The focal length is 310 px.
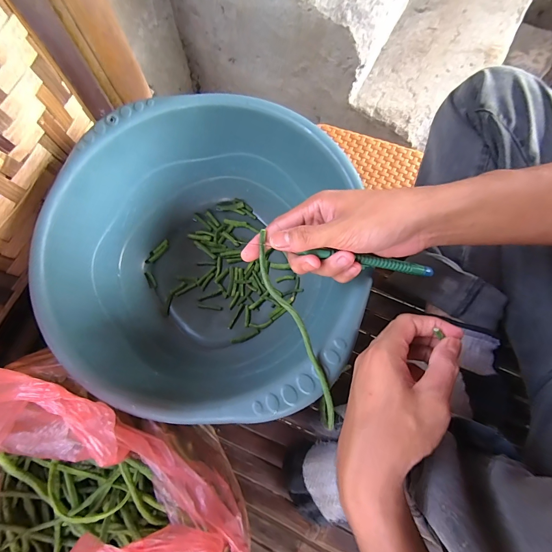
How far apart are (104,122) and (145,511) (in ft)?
1.35

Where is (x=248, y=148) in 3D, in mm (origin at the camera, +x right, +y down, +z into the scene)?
(-38, -167, 421)

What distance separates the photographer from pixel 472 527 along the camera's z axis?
165 millimetres

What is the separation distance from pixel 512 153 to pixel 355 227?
268mm

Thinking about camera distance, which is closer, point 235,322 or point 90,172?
point 90,172

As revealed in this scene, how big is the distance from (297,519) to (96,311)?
0.36 meters

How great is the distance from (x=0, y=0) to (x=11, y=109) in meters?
0.09

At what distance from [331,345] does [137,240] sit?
324mm

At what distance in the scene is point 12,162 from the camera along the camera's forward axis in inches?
13.84

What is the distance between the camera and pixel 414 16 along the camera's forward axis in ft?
3.14

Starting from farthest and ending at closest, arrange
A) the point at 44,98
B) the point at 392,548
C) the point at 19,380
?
the point at 44,98 > the point at 19,380 > the point at 392,548

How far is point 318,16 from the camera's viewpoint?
0.71 m

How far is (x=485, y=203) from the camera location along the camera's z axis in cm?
24.5

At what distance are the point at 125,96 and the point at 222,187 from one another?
0.19 m

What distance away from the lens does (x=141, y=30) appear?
32.09 inches

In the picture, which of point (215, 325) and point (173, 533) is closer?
point (173, 533)

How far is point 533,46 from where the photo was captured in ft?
3.97

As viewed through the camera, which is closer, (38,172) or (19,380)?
(19,380)

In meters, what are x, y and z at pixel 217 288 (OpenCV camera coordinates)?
(-0.087, 0.020, 0.453)

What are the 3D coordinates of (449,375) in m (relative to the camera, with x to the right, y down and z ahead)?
(0.121, 0.070, 0.224)

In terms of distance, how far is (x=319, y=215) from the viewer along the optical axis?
0.895 ft

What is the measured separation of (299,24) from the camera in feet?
2.44

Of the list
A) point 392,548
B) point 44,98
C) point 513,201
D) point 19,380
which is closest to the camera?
point 392,548
